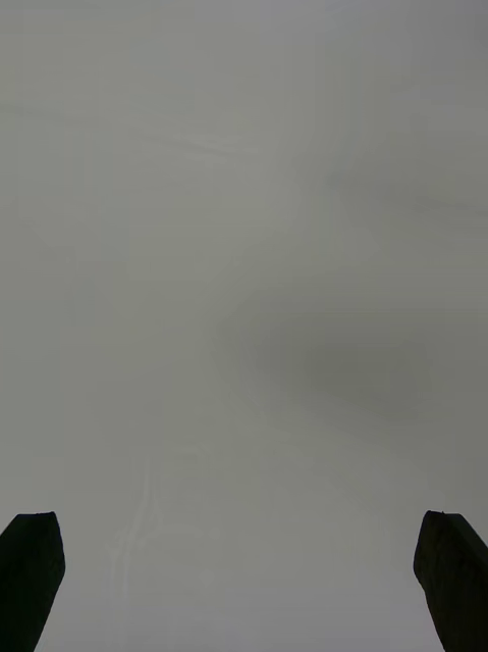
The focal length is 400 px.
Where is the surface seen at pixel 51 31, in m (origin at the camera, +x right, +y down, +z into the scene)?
(-0.159, -0.244, 0.326)

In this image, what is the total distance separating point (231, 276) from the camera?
28.9 cm

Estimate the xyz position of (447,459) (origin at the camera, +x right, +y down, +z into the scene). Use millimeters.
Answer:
(136, 89, 265)

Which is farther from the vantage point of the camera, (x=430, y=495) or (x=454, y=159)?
(x=454, y=159)

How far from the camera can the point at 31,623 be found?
0.291 feet

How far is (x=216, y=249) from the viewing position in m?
0.293

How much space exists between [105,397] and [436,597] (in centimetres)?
23.6

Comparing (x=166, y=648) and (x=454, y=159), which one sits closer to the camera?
(x=166, y=648)

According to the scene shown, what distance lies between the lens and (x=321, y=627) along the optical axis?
25.3cm

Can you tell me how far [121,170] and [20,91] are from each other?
113 mm

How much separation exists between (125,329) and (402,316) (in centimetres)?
19.6

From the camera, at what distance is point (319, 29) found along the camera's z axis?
0.315 meters

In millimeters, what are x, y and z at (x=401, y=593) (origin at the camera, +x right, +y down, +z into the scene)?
(101, 172, 254)

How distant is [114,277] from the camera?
0.293 metres

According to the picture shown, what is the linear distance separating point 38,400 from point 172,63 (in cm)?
28.0

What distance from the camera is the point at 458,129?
298 mm

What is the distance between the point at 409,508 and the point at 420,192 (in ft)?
0.727

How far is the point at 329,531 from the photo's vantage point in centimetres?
26.2

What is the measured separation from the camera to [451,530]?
0.089 meters

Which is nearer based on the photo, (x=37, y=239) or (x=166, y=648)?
(x=166, y=648)

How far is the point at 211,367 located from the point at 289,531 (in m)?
0.120
